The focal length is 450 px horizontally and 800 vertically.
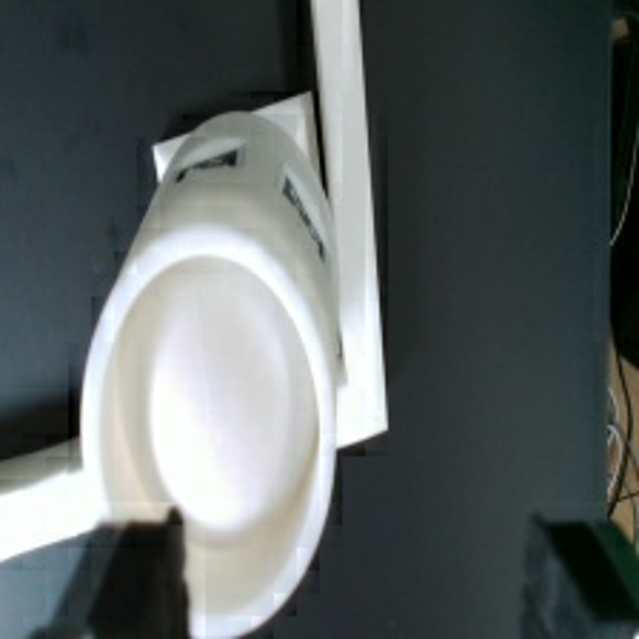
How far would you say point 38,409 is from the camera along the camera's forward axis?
258mm

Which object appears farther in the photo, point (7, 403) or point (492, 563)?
point (492, 563)

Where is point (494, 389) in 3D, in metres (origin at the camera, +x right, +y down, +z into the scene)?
(0.108, 0.027, 0.284)

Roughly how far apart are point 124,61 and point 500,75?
0.206m

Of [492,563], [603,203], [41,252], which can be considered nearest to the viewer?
[41,252]

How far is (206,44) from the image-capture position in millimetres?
240

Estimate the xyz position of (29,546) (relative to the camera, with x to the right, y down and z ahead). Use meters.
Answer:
(-0.155, 0.069, 0.237)

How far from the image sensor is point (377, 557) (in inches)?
11.52

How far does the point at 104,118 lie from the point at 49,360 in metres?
0.084

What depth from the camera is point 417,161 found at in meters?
0.260

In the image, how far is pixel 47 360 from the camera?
25.5 centimetres

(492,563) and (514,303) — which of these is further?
(492,563)

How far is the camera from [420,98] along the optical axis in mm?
255

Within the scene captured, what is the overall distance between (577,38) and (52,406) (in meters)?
0.323

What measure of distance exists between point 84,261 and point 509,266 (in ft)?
0.806

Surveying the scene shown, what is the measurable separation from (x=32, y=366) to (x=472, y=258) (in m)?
0.256

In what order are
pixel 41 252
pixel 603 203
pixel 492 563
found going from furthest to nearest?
pixel 492 563, pixel 603 203, pixel 41 252

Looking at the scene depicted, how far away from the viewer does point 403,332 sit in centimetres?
27.3

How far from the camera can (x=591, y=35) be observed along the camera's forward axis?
0.260m

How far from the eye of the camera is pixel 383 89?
25.3cm

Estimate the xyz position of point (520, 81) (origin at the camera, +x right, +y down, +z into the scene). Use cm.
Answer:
(11.3, -7.5, 25.9)

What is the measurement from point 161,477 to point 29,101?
17.2cm

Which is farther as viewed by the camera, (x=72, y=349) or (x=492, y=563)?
(x=492, y=563)
